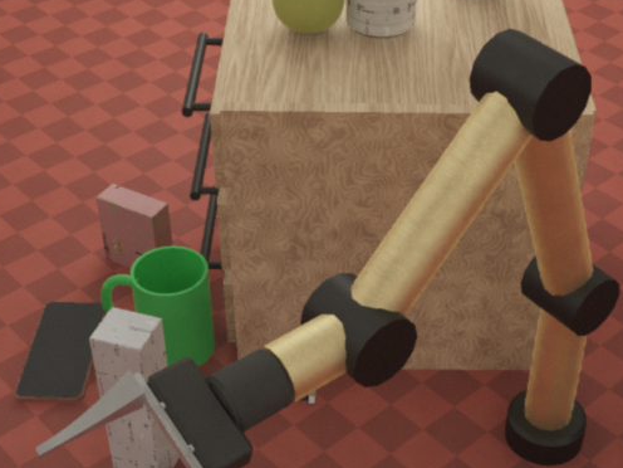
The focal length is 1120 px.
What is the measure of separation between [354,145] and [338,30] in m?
0.147

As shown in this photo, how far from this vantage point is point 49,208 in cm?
135.3

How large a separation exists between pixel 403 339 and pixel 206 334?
1.309 feet

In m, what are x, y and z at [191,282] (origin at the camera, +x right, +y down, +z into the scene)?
(-0.122, 0.049, 1.152)

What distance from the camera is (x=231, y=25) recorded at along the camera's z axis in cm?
110.0

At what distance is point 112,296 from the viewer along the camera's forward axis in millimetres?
1228

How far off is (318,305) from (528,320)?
37.7 centimetres

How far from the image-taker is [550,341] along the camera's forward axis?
0.958m

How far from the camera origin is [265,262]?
3.453 ft

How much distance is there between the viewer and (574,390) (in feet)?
3.282

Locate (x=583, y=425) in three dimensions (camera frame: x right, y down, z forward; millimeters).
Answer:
(252, 177, 1028)

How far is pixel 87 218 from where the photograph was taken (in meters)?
1.337

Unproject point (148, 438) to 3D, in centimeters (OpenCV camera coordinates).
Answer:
(-14.1, 17.7, 97.8)

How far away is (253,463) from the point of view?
104.2 centimetres

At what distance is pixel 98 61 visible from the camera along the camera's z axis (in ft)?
5.332
